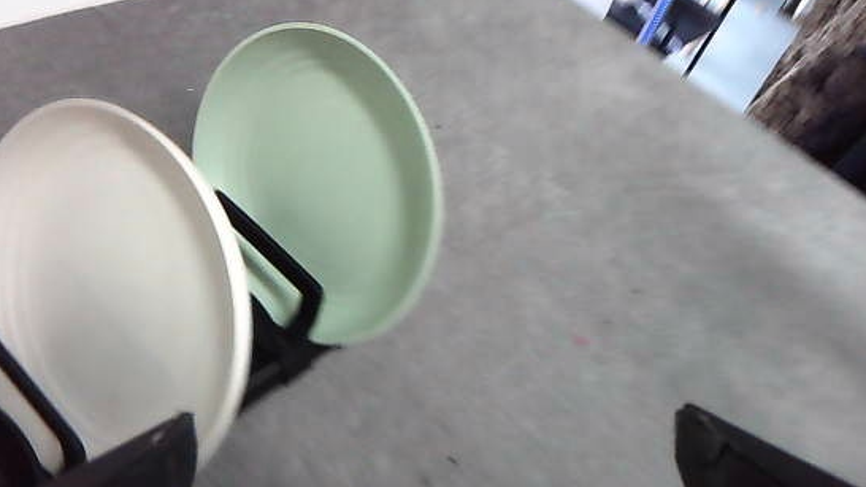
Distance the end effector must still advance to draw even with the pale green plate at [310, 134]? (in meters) 0.367 meters
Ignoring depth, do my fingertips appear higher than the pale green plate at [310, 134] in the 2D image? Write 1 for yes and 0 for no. 0
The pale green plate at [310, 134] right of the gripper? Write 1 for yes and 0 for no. 0
